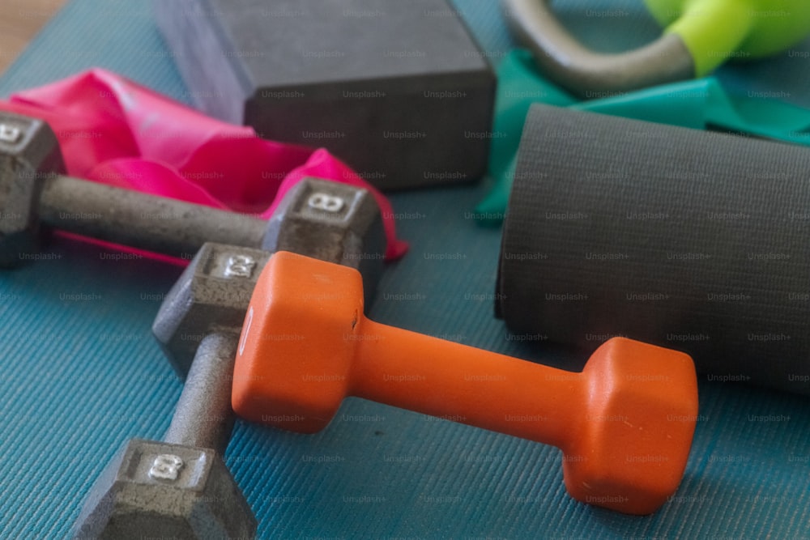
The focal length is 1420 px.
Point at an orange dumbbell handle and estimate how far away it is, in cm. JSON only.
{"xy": [466, 384], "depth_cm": 59.4}
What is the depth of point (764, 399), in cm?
68.1
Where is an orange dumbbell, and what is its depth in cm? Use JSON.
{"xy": [466, 384], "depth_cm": 59.4}
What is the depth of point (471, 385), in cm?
59.4
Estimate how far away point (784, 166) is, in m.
0.644
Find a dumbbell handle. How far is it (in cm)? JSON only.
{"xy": [142, 218], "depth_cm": 68.4}
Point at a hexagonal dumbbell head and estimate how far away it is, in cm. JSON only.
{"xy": [632, 427], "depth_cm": 58.5}
